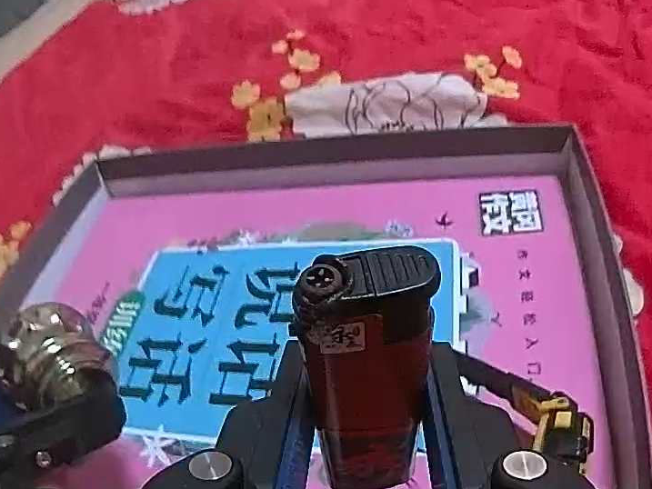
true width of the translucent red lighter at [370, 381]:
22 millimeters
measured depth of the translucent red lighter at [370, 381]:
99 millimeters
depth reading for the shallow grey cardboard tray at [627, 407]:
175 millimeters
